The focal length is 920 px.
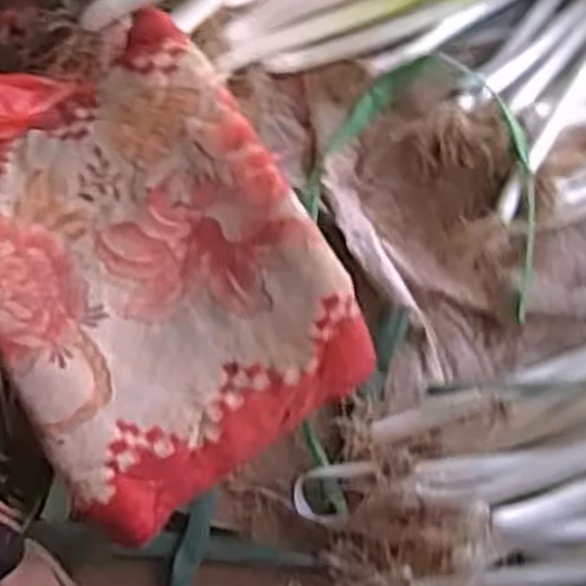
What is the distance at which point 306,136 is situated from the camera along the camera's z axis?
3.633 feet

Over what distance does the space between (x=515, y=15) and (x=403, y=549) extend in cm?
61.7

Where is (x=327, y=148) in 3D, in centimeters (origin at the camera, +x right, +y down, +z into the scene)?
(4.0, -16.7, 106.9)

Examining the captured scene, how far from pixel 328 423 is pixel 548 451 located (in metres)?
0.231

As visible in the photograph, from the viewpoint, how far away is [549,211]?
1000 mm

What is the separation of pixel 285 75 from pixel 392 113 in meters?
0.138

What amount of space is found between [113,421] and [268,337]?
15.2 centimetres

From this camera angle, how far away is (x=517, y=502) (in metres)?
0.845

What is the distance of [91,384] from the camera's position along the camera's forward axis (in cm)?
81.0

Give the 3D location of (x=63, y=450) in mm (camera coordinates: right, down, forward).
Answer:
(-192, 132, 791)

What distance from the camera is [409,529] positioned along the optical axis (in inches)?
35.53

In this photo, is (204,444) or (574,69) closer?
(204,444)

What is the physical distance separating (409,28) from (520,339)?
38.5 centimetres

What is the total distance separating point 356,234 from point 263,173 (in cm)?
19.9

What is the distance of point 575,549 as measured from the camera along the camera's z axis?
84.3 cm

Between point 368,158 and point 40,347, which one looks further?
point 368,158

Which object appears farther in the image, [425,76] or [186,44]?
[425,76]

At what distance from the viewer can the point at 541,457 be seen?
0.907 meters

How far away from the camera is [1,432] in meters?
1.009

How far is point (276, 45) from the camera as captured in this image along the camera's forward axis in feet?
3.494

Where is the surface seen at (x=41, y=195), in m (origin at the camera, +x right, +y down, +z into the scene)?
(-0.235, -0.091, 0.880)
